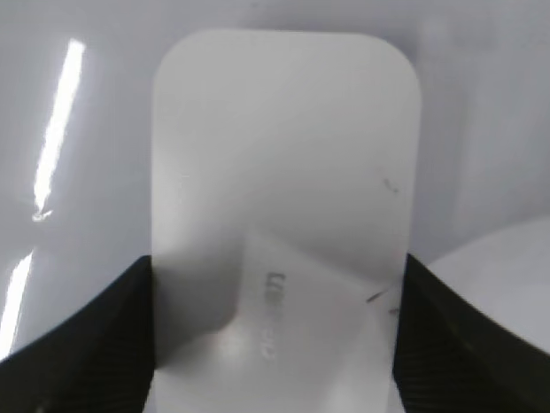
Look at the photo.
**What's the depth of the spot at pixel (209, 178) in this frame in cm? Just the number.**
9.8

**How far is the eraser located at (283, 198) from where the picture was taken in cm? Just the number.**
9.8

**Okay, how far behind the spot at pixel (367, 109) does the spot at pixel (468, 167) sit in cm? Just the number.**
2.1

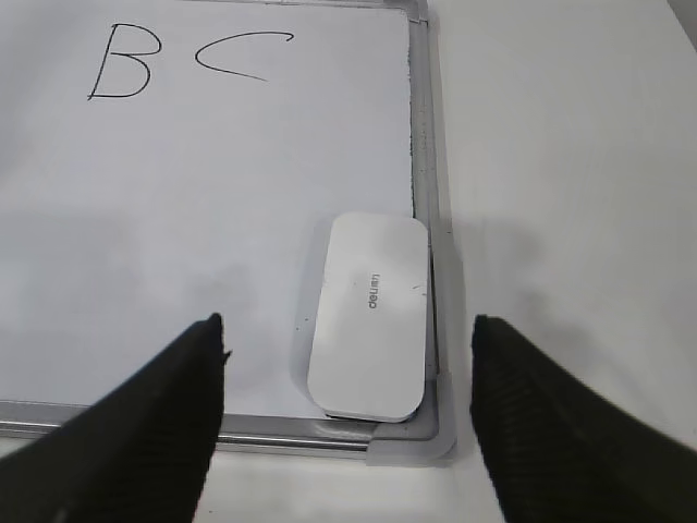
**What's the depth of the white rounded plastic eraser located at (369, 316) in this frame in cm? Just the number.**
29.7

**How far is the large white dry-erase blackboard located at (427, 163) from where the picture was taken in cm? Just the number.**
41.9

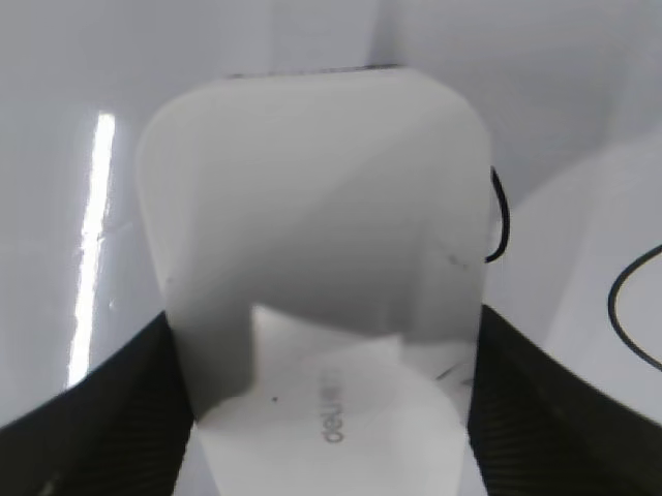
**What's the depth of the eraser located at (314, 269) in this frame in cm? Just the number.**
9.3

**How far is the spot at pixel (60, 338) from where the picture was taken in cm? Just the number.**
18.5

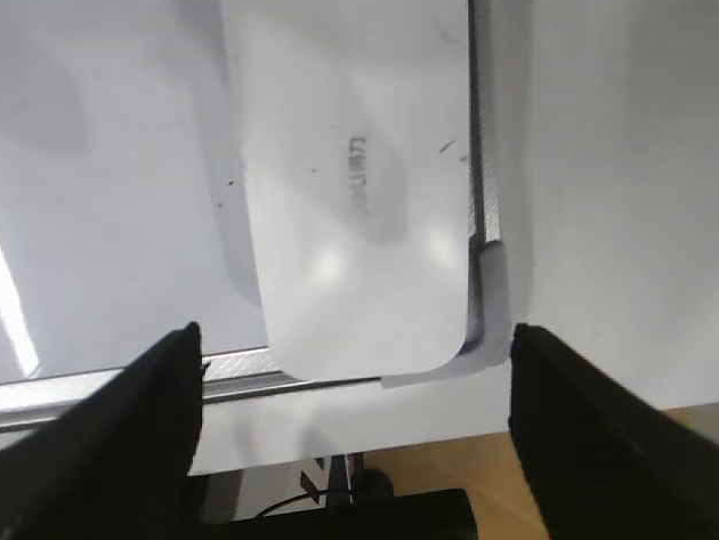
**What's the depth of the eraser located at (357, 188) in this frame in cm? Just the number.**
14.7

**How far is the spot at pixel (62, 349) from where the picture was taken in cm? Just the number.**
19.8

